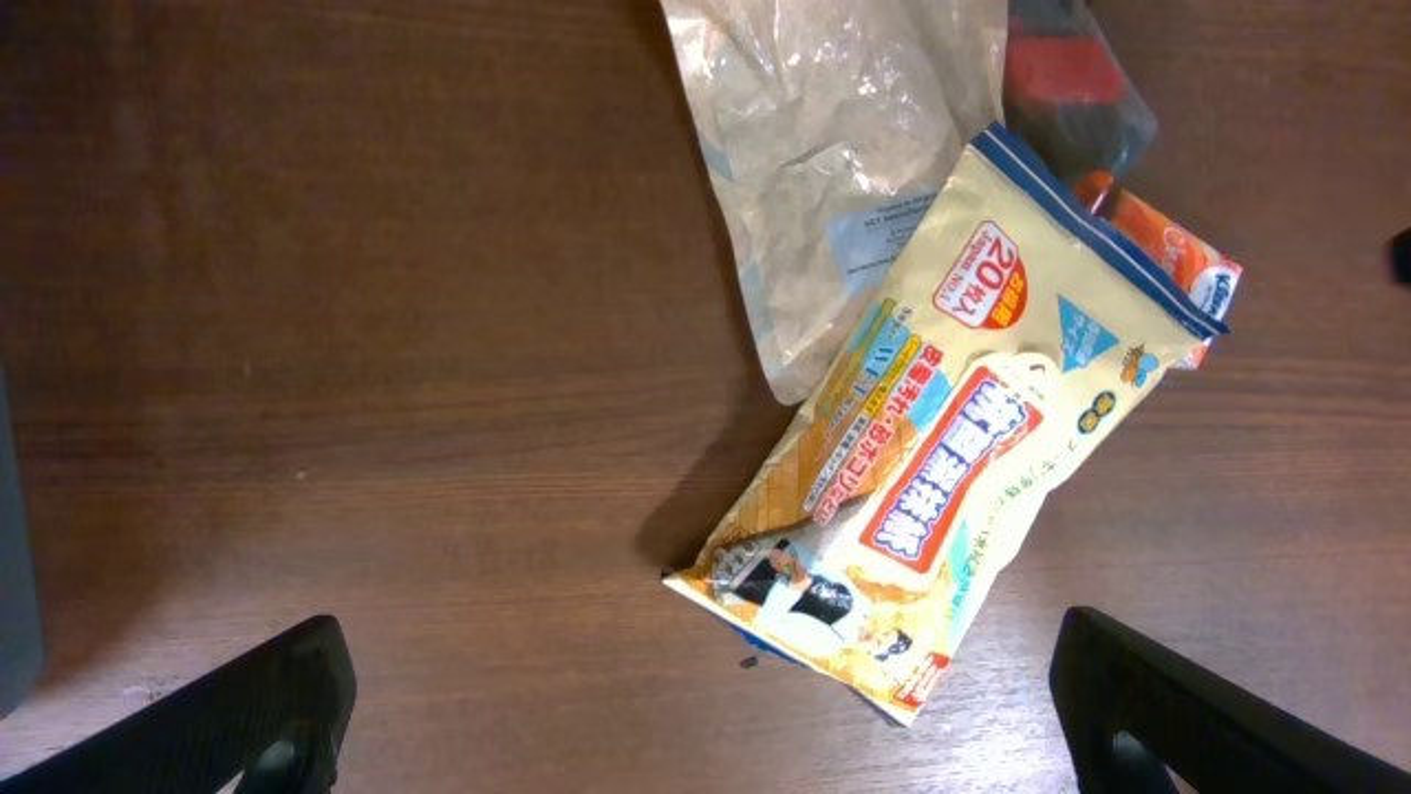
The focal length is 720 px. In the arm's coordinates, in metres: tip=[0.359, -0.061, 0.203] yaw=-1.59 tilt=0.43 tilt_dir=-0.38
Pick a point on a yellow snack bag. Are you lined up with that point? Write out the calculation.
Yellow snack bag: pixel (1026, 329)
Going straight down, the gripper lands at: (624, 450)
Gap right in the image: about 0.151 m
Gap up in the image: about 0.053 m
Image right, in the arm's axes = (cos(yaw), sin(yaw)) = (cos(-1.59), sin(-1.59)) = (-0.019, -1.000)
Image up, in the arm's axes = (-sin(yaw), cos(yaw)) = (1.000, -0.019)
Move = gap right * image right + gap up * image up = 0.151 * (-0.019, -1.000) + 0.053 * (1.000, -0.019) = (0.050, -0.152) m
Target = tip + move = (0.359, -0.061) + (0.050, -0.152) = (0.409, -0.213) m
Distance to move = sqrt(0.050^2 + (-0.152)^2) = 0.160 m
Lined up (within 0.02 m)? 0.160 >= 0.02, so no
